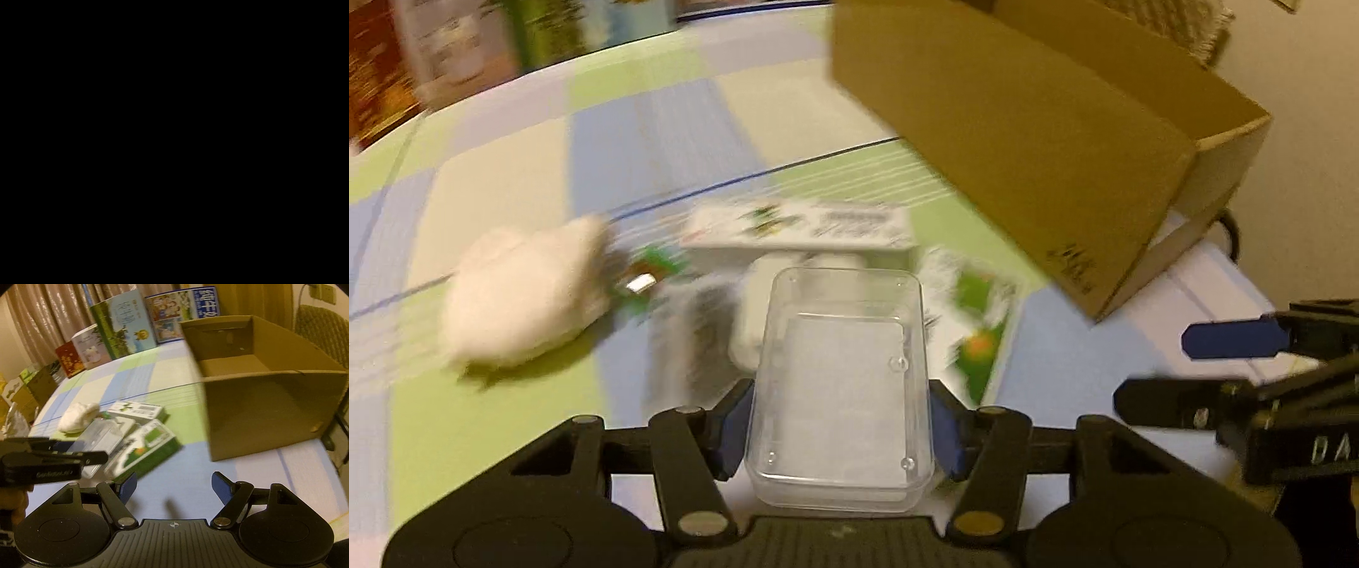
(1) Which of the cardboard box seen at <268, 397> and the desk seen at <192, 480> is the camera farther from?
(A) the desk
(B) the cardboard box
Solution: (A) the desk
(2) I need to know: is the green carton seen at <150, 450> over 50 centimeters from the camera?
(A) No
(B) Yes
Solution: (A) No
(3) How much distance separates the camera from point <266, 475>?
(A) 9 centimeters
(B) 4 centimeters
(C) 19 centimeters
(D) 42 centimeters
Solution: (C) 19 centimeters
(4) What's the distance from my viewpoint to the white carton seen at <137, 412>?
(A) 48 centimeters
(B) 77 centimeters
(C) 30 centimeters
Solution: (C) 30 centimeters
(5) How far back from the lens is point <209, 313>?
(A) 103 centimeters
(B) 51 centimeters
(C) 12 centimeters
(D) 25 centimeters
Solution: (B) 51 centimeters
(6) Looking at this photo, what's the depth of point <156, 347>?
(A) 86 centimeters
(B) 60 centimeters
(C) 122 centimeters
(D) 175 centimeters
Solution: (B) 60 centimeters
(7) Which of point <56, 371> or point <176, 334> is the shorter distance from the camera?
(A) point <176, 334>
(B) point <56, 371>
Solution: (A) point <176, 334>
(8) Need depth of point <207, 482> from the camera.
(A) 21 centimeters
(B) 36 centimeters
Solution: (A) 21 centimeters
